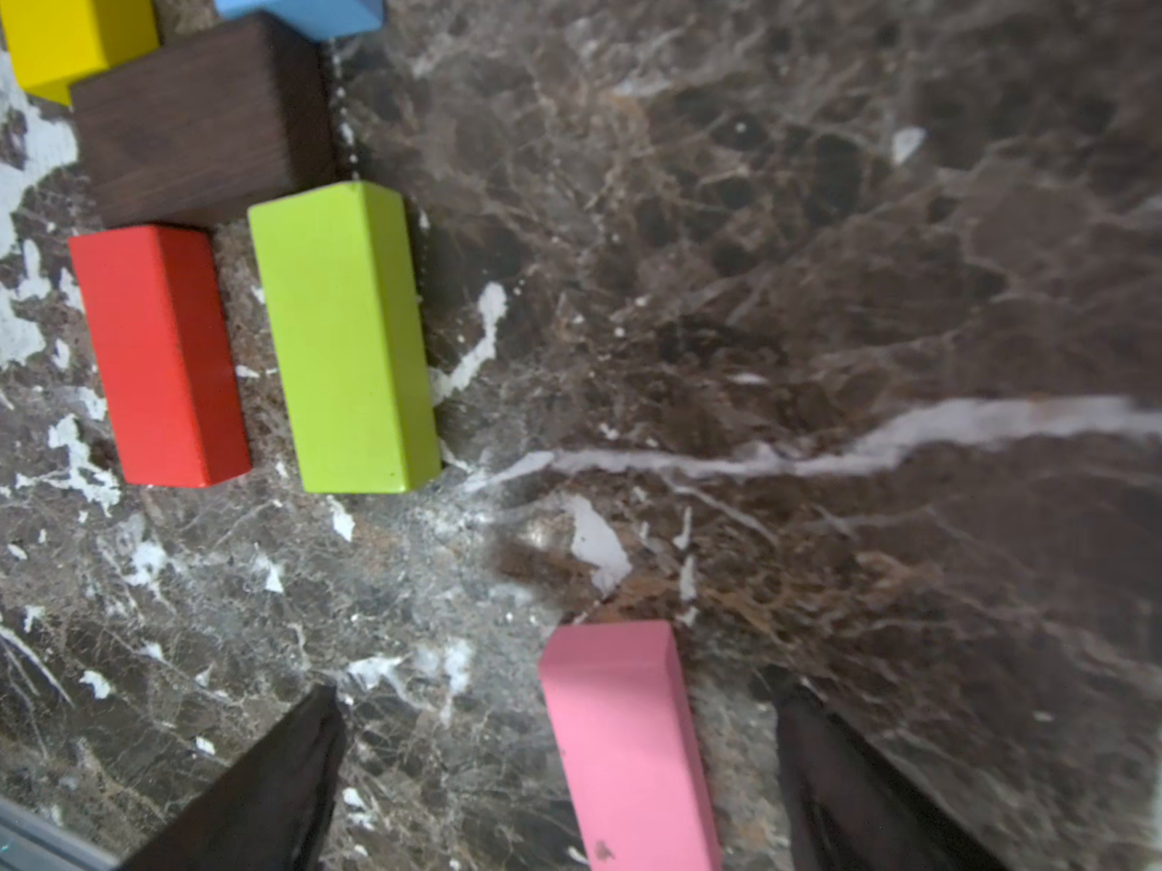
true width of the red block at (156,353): 33 mm
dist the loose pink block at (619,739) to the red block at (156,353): 139 mm
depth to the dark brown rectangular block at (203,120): 102 mm
